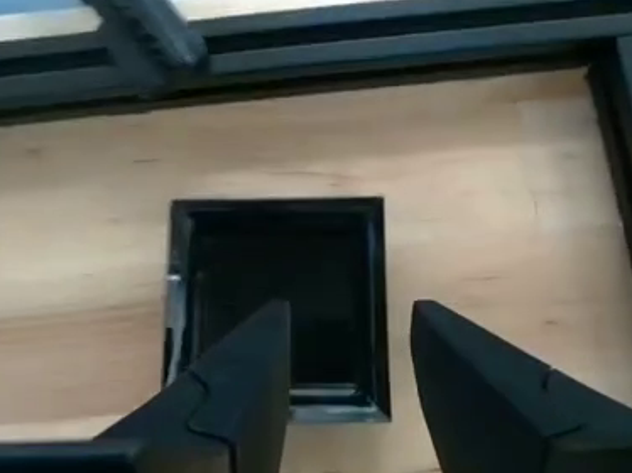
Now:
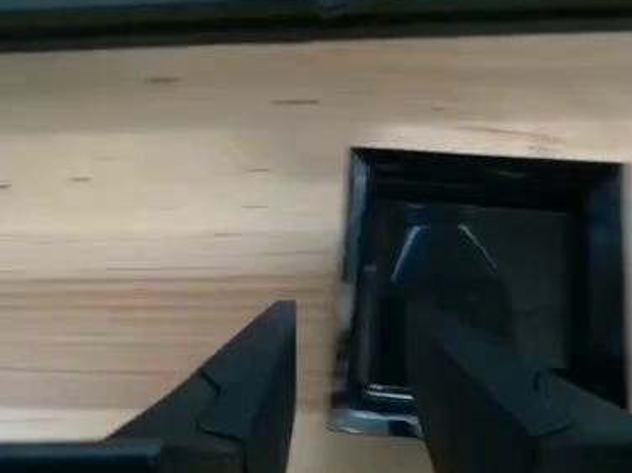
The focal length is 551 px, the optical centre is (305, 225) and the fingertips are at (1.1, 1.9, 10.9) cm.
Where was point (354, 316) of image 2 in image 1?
[185, 333]
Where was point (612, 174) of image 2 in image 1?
[377, 206]
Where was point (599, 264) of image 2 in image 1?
[370, 277]
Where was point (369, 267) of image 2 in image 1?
[195, 295]
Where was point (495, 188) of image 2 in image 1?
[291, 223]
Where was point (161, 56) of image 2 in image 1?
[31, 131]
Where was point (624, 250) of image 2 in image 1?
[386, 266]
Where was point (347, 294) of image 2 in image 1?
[179, 318]
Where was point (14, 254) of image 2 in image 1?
out of view
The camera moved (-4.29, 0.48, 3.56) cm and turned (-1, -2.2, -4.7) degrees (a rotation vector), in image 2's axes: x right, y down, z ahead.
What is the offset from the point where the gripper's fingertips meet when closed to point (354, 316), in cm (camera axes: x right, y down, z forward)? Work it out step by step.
Match in image 1: (185, 333)
Lens distortion: small
With the camera's turn undone = (185, 333) rotated by (1, 2.2, 4.7) degrees = (199, 313)
Parallax in x = 199 - 354 = -155 px
Pixels from centre = 199 - 305 = -106 px
Depth = (focal length × move right - pixels from centre × move ahead) / parallax = (551 × (-4.29) - (-106) × 3.56) / (-155) = (-2363.79 - (-377.36)) / (-155) = -1986.43 / (-155) = 12.8 cm
Right of the camera = (x - centre x) × depth / focal length = (354 - 305) × 12.8 / 551 = 1.1 cm
Down from the camera = (y - centre y) × depth / focal length = (316 - 225) × 12.8 / 551 = 2.1 cm
Offset = (right, down, depth) - fingertips = (1.1, 2.1, 12.8) - (1.1, 1.9, 10.9) = (0.0, 0.2, 1.9) cm
Between the fingers? no
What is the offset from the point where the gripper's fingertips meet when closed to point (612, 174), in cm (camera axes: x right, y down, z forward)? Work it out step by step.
Match in image 1: (377, 206)
Lens distortion: small
With the camera's turn undone = (377, 206) rotated by (1, 2.2, 4.7) degrees = (400, 203)
Parallax in x = 400 - 612 = -212 px
Pixels from centre = 400 - 305 = 95 px
Depth = (focal length × move right - pixels from centre × move ahead) / parallax = (551 × (-4.29) - 95 × 3.56) / (-212) = (-2363.79 - 338.2) / (-212) = -2701.99 / (-212) = 12.7 cm
Right of the camera = (x - centre x) × depth / focal length = (612 - 305) × 12.7 / 551 = 7.1 cm
Down from the camera = (y - centre y) × depth / focal length = (174 - 225) × 12.7 / 551 = -1.2 cm
Offset = (right, down, depth) - fingertips = (7.1, -1.2, 12.7) - (1.1, 1.9, 10.9) = (6.0, -3.1, 1.8) cm
Between the fingers? no
